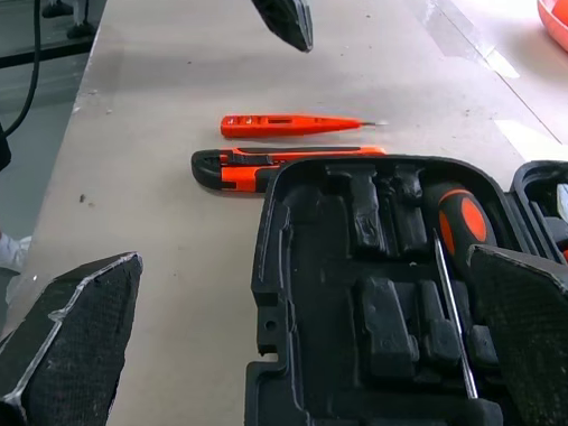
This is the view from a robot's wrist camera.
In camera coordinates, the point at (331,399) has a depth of 19.2 cm.
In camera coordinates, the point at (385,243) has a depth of 25.0 cm.
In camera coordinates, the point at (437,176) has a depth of 27.6 cm.
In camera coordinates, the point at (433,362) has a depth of 19.5 cm.
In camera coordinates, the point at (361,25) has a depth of 46.2 cm.
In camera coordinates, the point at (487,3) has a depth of 49.6 cm.
